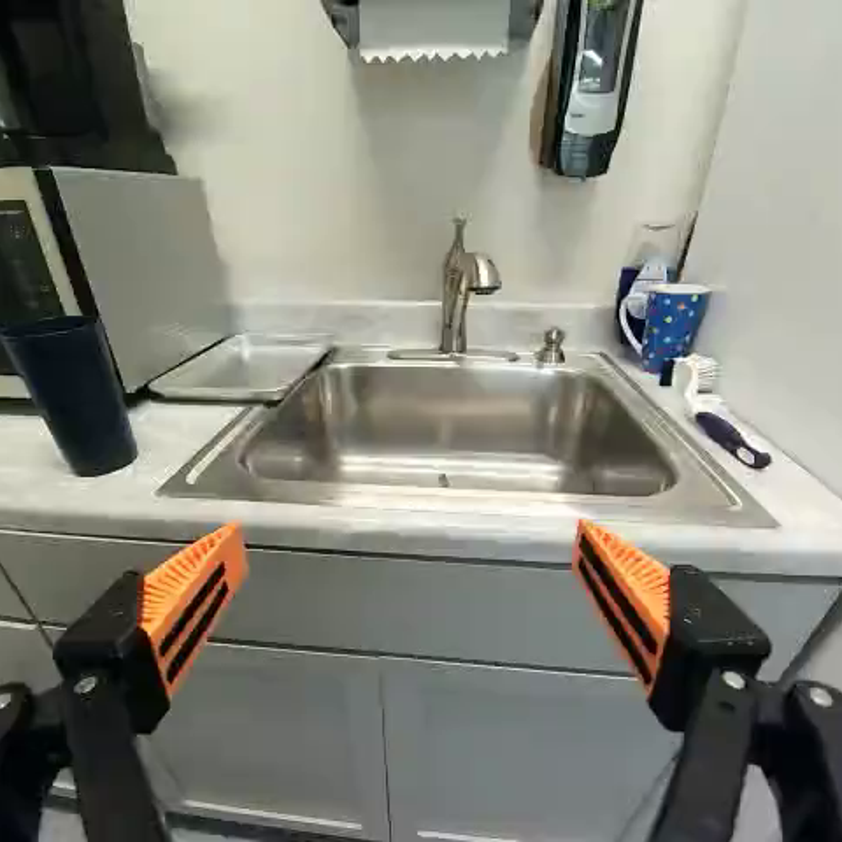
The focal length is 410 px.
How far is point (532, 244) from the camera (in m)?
0.780
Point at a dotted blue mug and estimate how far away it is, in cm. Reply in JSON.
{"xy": [676, 307], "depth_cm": 63.3}
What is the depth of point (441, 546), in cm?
38.1
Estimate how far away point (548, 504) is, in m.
0.399
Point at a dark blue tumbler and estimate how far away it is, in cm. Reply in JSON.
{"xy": [60, 355], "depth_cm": 38.6}
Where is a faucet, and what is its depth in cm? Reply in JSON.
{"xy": [469, 271], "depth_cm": 56.8}
